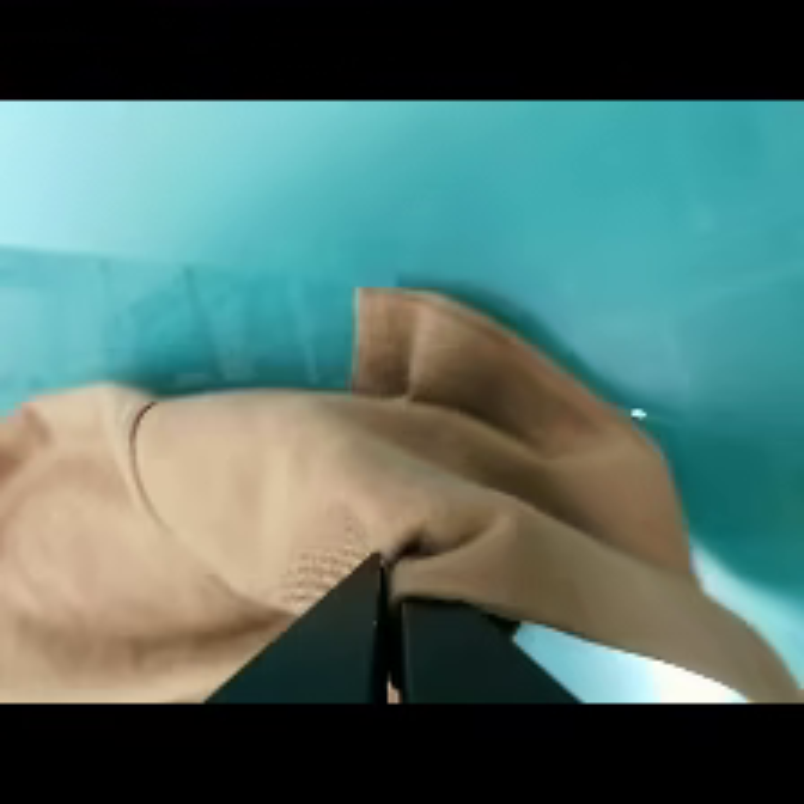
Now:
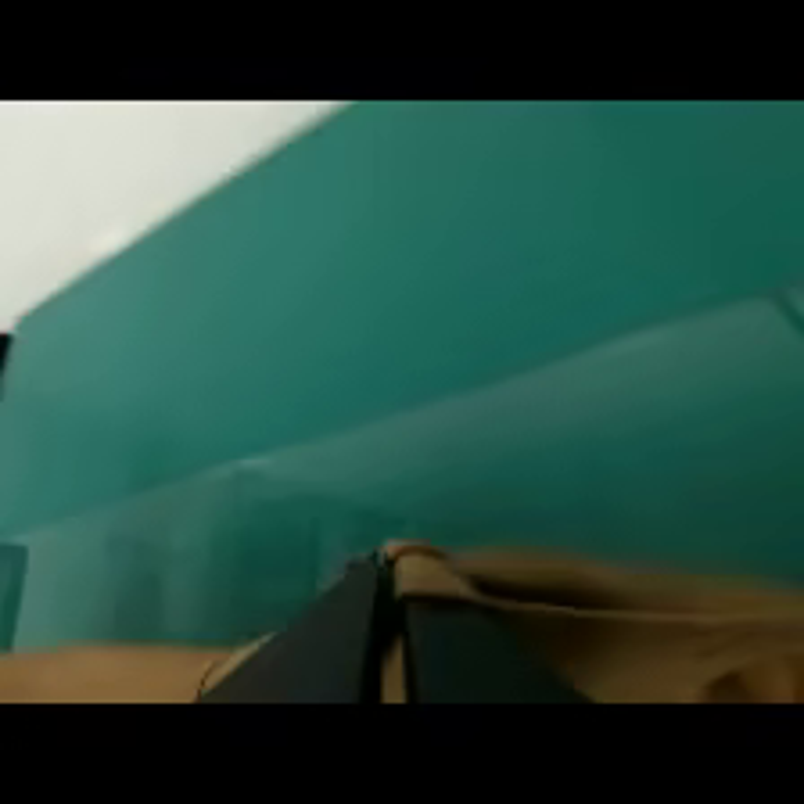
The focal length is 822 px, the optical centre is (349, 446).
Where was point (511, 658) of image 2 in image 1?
on the gripper
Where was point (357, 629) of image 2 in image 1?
on the gripper
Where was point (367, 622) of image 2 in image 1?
on the gripper
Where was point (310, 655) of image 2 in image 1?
on the gripper
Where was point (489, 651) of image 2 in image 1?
on the gripper
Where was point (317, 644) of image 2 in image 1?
on the gripper
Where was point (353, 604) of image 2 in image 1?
on the gripper
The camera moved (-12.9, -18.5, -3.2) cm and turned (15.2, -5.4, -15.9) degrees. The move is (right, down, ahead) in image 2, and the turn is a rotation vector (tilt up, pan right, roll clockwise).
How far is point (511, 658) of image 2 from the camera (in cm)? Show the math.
Match in image 1: it moves with the camera, so can't triangulate
Depth by eye: about 11.6 cm
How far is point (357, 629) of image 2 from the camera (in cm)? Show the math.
Match in image 1: it moves with the camera, so can't triangulate
Depth by eye: about 12.7 cm
